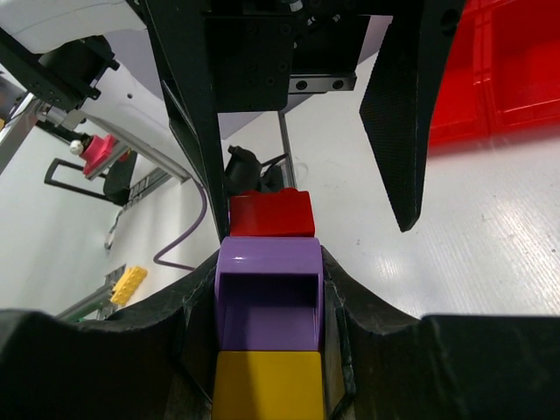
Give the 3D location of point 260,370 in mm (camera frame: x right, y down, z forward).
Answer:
(-8, 47, 99)

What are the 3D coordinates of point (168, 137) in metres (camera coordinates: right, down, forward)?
(-0.165, -0.098, 0.478)

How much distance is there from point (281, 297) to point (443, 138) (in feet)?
1.38

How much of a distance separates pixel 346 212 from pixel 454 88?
248mm

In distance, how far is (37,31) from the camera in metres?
0.33

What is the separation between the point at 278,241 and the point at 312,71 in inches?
4.28

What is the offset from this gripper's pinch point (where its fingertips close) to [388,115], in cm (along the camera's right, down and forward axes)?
(5.1, -6.0, 0.5)

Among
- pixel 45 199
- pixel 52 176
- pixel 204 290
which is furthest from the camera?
pixel 45 199

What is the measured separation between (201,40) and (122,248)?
3.094 feet

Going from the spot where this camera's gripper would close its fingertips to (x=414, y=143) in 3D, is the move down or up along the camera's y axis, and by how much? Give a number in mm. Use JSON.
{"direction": "up", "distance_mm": 44}

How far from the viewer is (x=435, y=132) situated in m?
0.45

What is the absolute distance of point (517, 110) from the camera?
0.39 meters

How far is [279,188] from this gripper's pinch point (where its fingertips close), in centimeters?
50.0

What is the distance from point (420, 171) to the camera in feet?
0.46

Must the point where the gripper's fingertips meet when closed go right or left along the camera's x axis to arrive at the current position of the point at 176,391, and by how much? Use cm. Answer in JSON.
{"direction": "left", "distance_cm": 1.8}

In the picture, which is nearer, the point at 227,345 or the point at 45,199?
the point at 227,345

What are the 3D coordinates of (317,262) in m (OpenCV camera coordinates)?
(0.009, 0.017, 0.108)

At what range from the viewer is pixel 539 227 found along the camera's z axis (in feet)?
1.19

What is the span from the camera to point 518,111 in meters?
0.39

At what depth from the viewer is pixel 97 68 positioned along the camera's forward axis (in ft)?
1.34

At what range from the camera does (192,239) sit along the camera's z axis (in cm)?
75.5

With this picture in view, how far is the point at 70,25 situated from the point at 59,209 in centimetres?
248.6

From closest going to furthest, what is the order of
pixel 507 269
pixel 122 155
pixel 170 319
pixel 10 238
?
pixel 170 319 → pixel 507 269 → pixel 122 155 → pixel 10 238

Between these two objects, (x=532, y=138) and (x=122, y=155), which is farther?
(x=122, y=155)

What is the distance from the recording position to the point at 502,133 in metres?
0.41

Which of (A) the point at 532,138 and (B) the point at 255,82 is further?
(A) the point at 532,138

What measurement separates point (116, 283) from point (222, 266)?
80.8 cm
